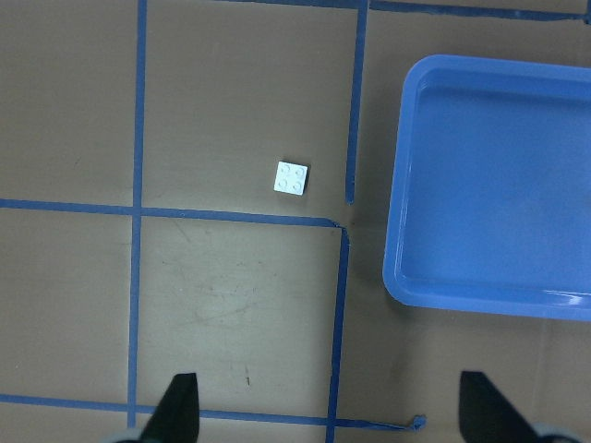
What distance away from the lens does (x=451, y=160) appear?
0.478 meters

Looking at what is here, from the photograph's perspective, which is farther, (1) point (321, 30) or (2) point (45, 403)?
(2) point (45, 403)

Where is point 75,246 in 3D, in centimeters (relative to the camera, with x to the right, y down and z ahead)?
(-26.0, 3.0, 49.6)

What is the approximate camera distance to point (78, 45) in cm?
47.2

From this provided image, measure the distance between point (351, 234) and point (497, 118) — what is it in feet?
0.677

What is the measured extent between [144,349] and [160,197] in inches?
7.14

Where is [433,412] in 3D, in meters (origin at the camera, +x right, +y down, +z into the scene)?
(0.160, 0.229, 0.510)

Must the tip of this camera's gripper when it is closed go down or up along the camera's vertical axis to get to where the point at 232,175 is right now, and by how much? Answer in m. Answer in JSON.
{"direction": "up", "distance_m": 0.110}

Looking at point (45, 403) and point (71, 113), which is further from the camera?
point (45, 403)

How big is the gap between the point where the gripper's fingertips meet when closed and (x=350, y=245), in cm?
33.4

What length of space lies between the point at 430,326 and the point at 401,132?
8.94 inches

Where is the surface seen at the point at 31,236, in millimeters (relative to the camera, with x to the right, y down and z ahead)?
(-311, 18, 495)

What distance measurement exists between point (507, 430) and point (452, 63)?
402 millimetres

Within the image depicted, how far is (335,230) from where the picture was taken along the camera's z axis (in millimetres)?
489

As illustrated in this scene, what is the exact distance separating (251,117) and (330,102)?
8.9cm

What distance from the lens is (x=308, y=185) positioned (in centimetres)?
48.4

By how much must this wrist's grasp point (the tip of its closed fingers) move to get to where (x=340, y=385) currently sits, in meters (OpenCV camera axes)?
(0.037, 0.137, 0.347)

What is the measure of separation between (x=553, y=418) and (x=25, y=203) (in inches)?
26.44

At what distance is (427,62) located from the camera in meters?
0.434

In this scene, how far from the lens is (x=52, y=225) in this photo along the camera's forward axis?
0.493 m

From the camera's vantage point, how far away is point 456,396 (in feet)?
1.664

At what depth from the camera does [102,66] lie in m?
0.474

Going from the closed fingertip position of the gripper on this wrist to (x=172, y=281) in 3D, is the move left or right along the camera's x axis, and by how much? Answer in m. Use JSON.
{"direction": "left", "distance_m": 0.160}

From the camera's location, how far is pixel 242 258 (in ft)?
1.620
